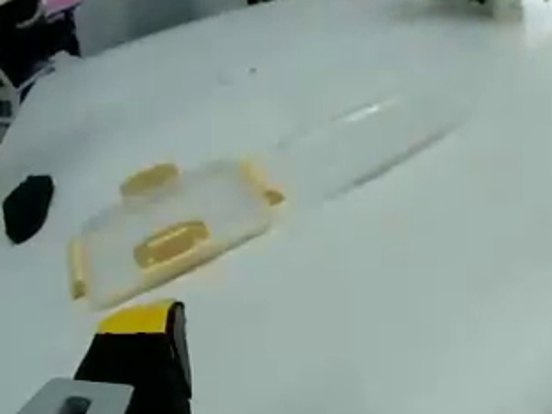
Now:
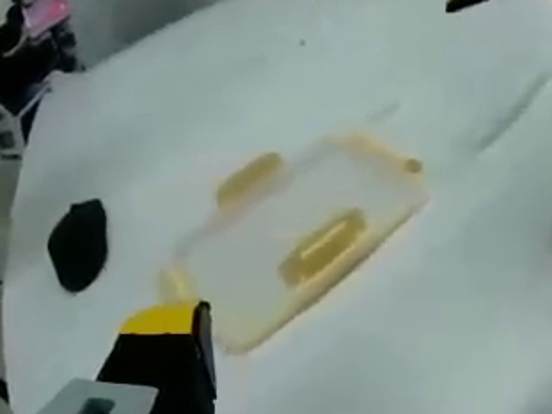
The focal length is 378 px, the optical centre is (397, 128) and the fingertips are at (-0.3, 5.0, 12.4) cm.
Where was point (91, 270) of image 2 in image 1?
[31, 230]
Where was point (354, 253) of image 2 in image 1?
[197, 254]
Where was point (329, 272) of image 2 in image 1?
[173, 264]
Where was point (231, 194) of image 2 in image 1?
[134, 190]
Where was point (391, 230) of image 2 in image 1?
[235, 244]
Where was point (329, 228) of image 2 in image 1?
[174, 230]
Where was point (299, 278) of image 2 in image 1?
[147, 261]
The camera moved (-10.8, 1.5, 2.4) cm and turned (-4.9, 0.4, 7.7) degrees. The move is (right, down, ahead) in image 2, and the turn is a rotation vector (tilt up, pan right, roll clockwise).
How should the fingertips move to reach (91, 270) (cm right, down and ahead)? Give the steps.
Same point in image 1: (31, 230)
Lens distortion: too large to triangulate
Depth by eye: about 20.9 cm
Right of the camera: about -24.3 cm
Down from the camera: about 11.3 cm
Offset = (right, down, depth) - fingertips = (-24.3, 11.3, 20.9) - (-0.3, 5.0, 12.4) = (-24.0, 6.3, 8.5) cm
Would closing now pinch that exact spot? no
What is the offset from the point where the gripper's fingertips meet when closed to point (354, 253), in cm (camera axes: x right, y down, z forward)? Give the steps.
Same point in image 1: (197, 254)
Lens distortion: too large to triangulate
Depth by eye: about 21.5 cm
Right of the camera: about -2.6 cm
Down from the camera: about 7.4 cm
Offset = (right, down, depth) - fingertips = (-2.6, 7.4, 21.5) - (-0.3, 5.0, 12.4) = (-2.3, 2.4, 9.1) cm
Would closing now pinch that exact spot? no
